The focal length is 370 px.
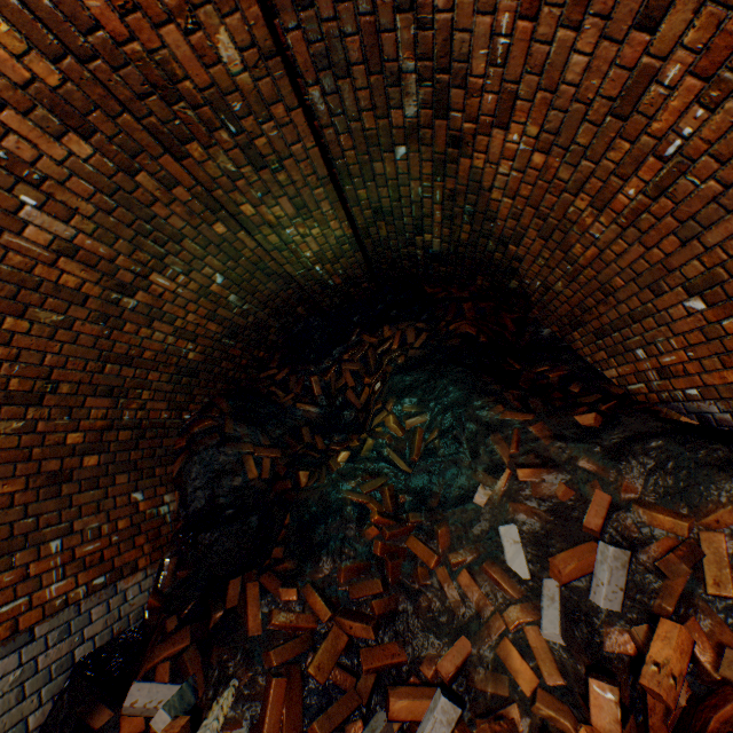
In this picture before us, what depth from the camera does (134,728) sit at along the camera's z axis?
6.57 ft

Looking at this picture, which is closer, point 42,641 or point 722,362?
point 722,362

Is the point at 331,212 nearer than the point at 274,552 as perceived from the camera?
No

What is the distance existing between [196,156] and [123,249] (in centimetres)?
89

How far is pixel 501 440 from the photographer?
290 cm

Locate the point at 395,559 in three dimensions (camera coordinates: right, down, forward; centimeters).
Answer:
(20, 135, 256)

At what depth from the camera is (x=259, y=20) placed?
1656mm

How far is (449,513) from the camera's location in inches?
107

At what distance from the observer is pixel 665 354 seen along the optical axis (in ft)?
8.63

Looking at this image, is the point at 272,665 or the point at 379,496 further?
the point at 379,496

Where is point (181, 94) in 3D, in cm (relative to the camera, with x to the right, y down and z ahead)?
(-94, -138, 186)

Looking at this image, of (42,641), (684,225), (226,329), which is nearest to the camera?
(684,225)

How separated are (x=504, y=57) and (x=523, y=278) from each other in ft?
7.43

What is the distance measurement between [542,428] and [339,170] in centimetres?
247

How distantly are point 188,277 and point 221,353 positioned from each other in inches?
49.7

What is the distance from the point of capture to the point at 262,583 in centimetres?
240

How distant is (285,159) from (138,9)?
3.43 feet

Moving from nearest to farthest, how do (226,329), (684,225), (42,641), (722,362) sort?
(684,225) → (722,362) → (42,641) → (226,329)

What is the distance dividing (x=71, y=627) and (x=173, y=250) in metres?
2.78

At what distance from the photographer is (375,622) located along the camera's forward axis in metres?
2.28

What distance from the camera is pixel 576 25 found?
5.09ft

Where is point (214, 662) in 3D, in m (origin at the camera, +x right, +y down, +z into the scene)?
(-0.87, 1.69, 2.10)

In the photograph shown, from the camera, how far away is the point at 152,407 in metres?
3.53
